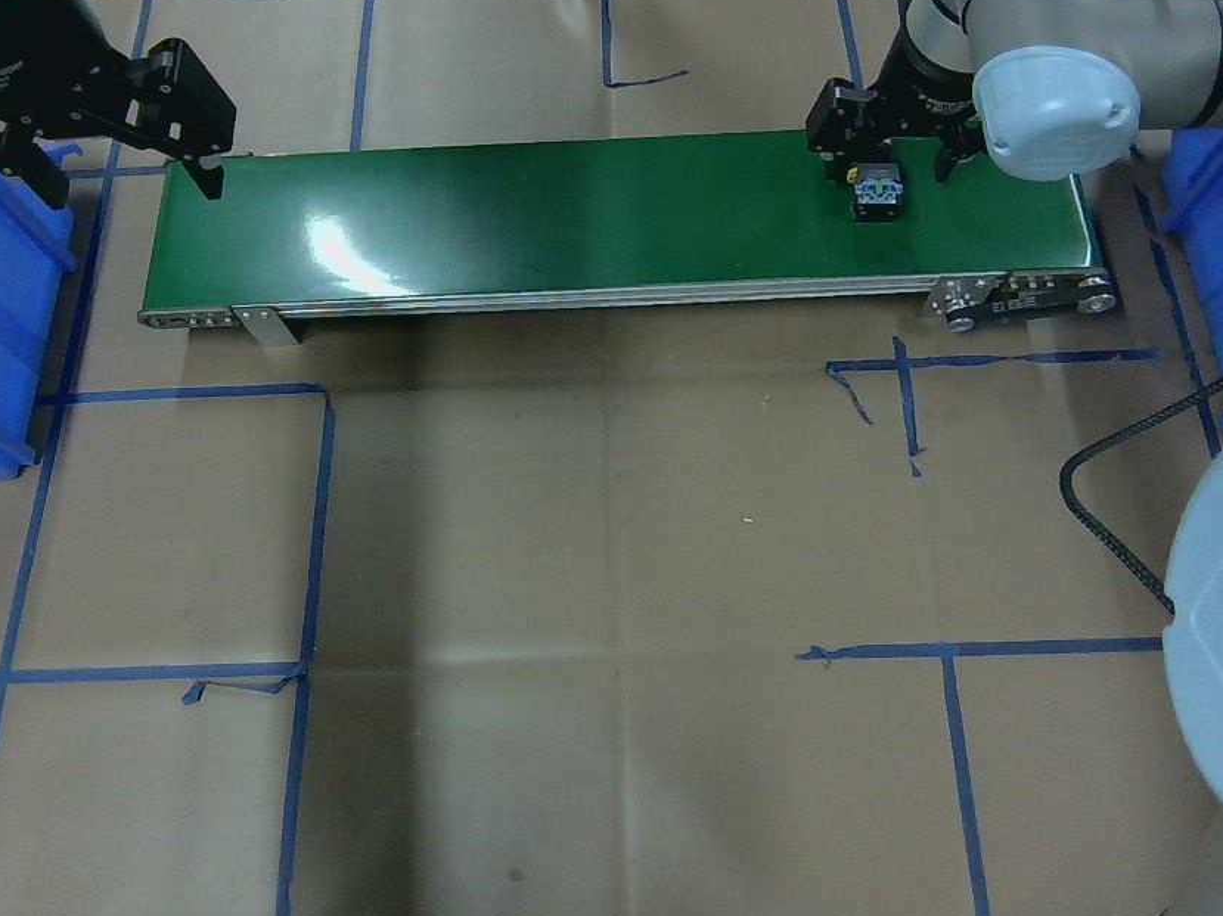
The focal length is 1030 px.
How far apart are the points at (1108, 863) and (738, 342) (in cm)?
47.1
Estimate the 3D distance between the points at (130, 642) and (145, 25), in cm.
65.6
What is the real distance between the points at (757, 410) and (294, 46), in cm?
60.7
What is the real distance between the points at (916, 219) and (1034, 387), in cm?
17.2
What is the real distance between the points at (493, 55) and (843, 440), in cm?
52.3
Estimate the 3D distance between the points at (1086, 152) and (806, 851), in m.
0.49
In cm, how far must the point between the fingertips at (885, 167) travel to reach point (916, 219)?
5.1
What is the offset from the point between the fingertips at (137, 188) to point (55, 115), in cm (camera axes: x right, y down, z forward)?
-0.7, -2.1, -7.8
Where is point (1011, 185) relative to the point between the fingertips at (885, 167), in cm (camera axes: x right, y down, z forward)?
11.0, 1.1, 1.7
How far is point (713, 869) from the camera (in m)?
0.72
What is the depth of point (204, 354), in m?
0.92
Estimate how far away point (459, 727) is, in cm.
77.3
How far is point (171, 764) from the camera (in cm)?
77.0
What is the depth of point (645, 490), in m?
0.84
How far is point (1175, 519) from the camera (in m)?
0.30
